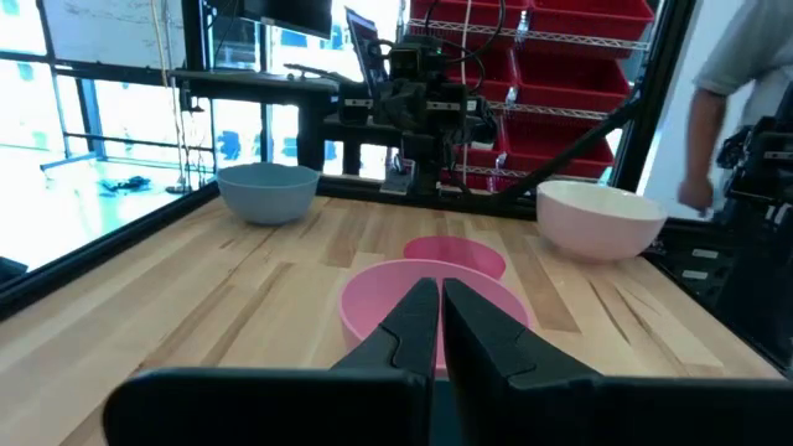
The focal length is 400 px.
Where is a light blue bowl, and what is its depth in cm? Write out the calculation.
Position in the image: (268, 191)
Edge pixels: (221, 194), (315, 194)
Apparent size = 315 - 221 = 94 px
True size ~ 13.3 cm
Depth = focal length * true size / apparent size = 400 * 13.3 / 94 = 56.6 cm
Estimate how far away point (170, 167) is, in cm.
314.0
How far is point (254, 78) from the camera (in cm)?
106.4
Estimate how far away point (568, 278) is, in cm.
54.4
